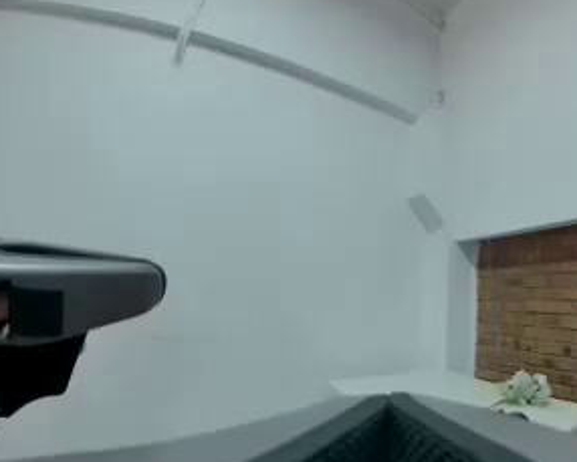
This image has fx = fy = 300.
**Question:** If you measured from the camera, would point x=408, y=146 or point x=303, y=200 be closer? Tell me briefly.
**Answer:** The nearer one is point x=303, y=200.

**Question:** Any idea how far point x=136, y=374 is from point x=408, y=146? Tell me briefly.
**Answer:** Estimated: 1.7 metres.

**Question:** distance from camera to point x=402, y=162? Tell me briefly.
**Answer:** Point x=402, y=162 sits about 1.6 metres away.

